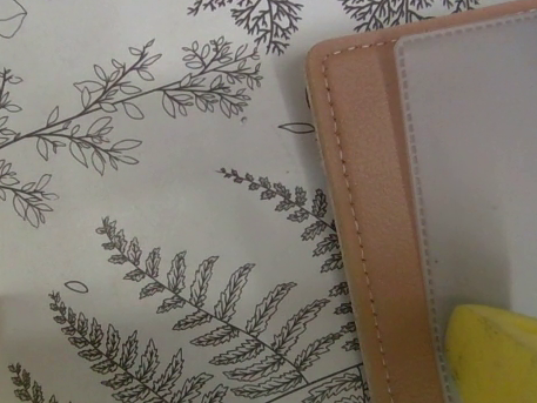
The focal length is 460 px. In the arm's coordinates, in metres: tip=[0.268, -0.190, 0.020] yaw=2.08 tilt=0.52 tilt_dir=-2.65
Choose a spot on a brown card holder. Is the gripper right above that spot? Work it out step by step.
Brown card holder: at (351, 74)
Going straight down, the gripper lands at: (216, 325)
Offset right in the picture ≈ 0.028 m
Offset up in the picture ≈ 0.053 m
Picture right, in the arm's axes = (cos(yaw), sin(yaw)) = (cos(2.08), sin(2.08)) = (-0.487, 0.873)
Picture up, in the arm's axes = (-sin(yaw), cos(yaw)) = (-0.873, -0.487)
Move = offset right × picture right + offset up × picture up = 0.028 × (-0.487, 0.873) + 0.053 × (-0.873, -0.487) = (-0.060, -0.001) m
Goal = tip + move = (0.268, -0.190) + (-0.060, -0.001) = (0.208, -0.191) m
Length of the move = √((-0.060)² + (-0.001)²) = 0.060 m
Lined up (within 0.02 m)? 0.060 ≥ 0.02, so no
